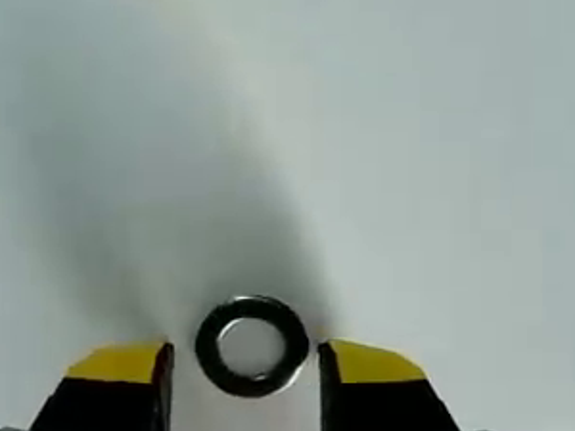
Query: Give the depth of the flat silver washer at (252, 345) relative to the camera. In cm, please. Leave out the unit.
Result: 14.0
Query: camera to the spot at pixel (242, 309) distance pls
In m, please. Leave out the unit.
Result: 0.138
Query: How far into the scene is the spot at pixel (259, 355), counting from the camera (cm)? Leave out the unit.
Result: 14.0
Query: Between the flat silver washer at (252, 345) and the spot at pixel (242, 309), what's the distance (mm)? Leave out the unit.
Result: 15
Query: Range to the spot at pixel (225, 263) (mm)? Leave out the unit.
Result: 139
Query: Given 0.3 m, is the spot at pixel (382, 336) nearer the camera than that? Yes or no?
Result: yes
